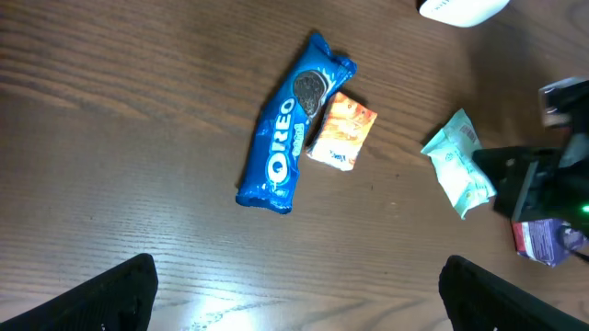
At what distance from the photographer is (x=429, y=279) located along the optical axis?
0.41m

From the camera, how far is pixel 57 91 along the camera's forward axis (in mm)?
269

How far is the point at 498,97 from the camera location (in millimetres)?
413

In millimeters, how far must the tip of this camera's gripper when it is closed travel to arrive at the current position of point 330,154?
231

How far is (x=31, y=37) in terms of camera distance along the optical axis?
0.26m

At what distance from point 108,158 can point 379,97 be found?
30.1 cm

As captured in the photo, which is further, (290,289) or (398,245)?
(398,245)

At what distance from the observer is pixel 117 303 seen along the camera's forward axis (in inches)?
3.00

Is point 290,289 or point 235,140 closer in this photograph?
point 235,140

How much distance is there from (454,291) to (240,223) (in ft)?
0.87

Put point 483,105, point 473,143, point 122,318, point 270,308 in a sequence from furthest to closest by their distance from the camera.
point 483,105 > point 473,143 > point 270,308 > point 122,318

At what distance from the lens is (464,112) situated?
15.17 inches

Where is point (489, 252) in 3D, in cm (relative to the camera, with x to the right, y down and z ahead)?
(28.0, 12.6, 43.2)

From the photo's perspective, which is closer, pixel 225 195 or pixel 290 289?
pixel 225 195

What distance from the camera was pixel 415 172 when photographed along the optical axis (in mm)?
385

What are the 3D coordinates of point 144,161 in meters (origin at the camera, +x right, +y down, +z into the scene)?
(-0.152, -0.005, 0.295)

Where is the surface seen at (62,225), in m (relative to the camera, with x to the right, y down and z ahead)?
(-0.222, 0.056, 0.279)

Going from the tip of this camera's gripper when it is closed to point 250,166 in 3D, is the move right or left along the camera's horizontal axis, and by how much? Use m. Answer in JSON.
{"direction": "left", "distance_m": 0.047}

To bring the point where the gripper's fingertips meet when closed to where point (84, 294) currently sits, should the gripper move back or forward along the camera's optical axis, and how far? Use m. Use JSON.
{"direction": "back", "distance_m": 0.029}

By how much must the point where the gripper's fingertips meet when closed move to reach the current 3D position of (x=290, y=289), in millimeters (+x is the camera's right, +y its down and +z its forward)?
(-8, 111, 255)

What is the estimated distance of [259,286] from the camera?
1.112 feet

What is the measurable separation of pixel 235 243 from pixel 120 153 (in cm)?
14.7

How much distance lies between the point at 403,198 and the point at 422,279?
11.9cm

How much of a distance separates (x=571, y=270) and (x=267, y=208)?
0.52 m

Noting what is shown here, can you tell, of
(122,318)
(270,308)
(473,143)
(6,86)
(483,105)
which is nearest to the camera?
(122,318)

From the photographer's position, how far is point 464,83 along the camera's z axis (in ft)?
1.29
